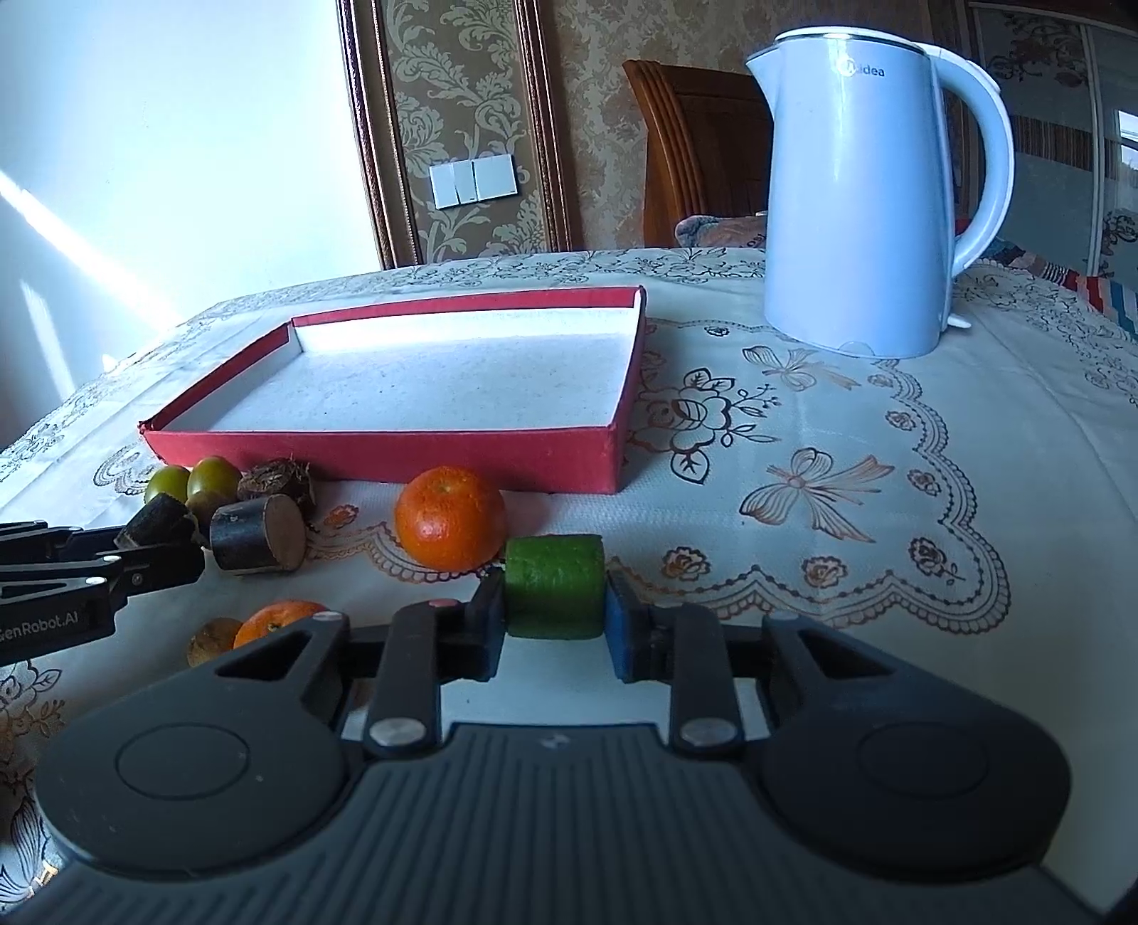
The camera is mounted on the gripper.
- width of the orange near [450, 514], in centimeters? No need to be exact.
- 4 cm.
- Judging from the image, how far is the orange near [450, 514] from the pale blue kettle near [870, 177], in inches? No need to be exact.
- 13 in.
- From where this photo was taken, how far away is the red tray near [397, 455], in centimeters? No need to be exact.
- 23 cm.
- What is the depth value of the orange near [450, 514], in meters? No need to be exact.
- 0.19 m.
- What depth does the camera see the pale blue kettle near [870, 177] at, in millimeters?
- 264 mm.
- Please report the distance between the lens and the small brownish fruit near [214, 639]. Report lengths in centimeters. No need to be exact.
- 16 cm.
